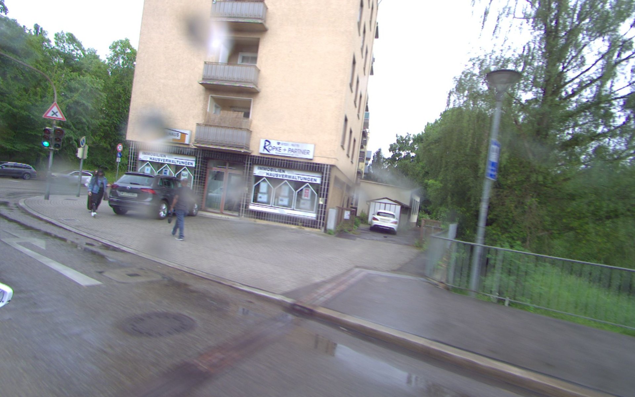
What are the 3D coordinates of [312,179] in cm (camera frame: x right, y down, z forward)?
(-31, -128, 1529)

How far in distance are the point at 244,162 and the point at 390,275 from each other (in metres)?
10.4

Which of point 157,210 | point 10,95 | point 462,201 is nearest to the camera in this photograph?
point 157,210

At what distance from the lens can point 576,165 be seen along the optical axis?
16778 mm

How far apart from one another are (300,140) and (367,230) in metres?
8.92

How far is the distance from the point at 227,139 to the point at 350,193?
10902mm

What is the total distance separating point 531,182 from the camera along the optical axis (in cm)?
1783

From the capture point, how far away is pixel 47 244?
6.90 meters

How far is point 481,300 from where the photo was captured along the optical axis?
56.8 ft

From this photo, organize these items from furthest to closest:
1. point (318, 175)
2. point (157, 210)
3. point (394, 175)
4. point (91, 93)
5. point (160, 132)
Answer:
point (394, 175), point (91, 93), point (160, 132), point (318, 175), point (157, 210)

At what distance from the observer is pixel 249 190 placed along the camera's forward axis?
51.9 feet

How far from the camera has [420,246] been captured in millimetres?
14981

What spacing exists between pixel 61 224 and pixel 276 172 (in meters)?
8.52

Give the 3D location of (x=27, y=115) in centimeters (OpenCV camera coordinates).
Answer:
(-2989, -910, 3351)

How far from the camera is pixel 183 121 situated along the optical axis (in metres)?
16.3

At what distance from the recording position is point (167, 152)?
54.1 feet

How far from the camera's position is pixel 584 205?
1454cm

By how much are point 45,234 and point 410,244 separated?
46.6 feet

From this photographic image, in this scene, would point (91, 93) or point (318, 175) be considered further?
point (91, 93)

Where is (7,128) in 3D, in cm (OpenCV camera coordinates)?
(-3322, -807, 3478)

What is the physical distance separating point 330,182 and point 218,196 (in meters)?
5.89

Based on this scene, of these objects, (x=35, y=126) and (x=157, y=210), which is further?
(x=35, y=126)

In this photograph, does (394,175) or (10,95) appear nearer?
(10,95)
